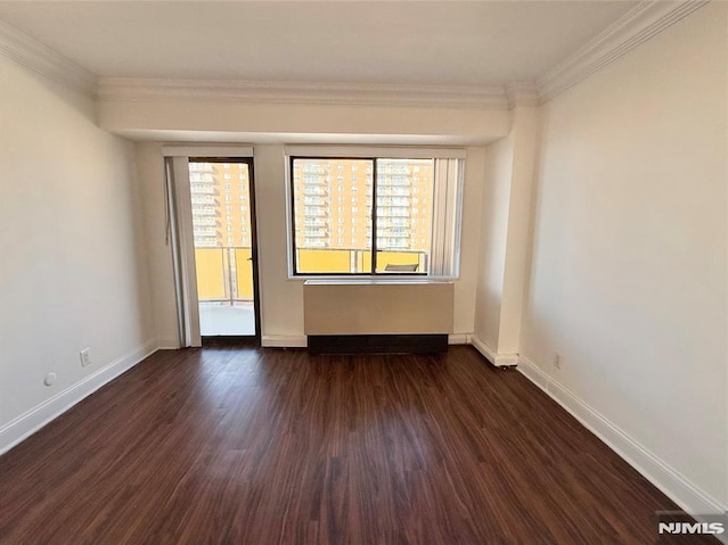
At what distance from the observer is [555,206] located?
249 centimetres

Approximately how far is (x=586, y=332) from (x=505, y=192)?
1.40 m

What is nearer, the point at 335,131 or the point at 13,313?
the point at 13,313

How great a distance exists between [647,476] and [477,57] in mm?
2795

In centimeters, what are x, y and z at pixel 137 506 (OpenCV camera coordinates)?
(-111, 115, 151)

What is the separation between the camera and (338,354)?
3.34m

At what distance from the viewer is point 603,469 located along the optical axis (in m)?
1.75

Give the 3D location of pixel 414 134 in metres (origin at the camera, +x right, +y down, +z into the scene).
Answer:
(0.46, -1.25, 2.81)

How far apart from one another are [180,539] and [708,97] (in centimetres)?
311

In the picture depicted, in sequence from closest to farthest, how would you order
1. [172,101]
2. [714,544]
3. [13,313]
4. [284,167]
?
[714,544], [13,313], [172,101], [284,167]

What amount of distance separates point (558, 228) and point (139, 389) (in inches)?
145

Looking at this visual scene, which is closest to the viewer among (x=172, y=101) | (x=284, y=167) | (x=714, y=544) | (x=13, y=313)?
(x=714, y=544)

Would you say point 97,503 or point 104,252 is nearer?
point 97,503

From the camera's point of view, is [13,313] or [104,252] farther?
[104,252]

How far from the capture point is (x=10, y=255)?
1.90 m

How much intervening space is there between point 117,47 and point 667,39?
10.8 feet

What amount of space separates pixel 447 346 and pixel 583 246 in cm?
170

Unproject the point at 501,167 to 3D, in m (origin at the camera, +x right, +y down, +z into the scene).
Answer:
(1.33, -1.01, 2.97)

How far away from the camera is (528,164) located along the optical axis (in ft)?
9.06

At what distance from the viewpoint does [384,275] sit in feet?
11.8

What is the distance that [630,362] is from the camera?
183 centimetres

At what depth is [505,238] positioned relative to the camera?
9.51 feet

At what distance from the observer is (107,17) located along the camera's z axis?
5.90 ft
